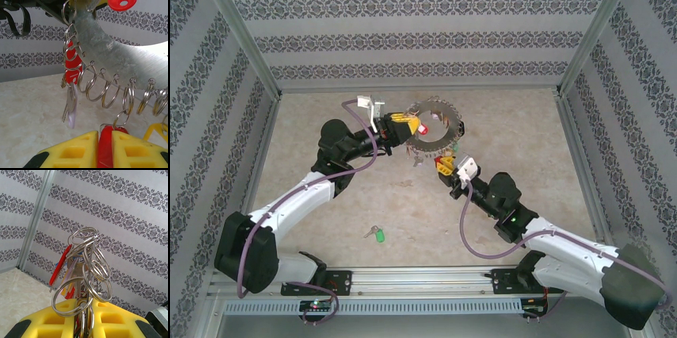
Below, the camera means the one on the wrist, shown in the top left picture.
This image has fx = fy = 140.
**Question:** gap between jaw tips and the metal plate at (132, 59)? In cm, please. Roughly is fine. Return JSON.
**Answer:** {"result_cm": 5}

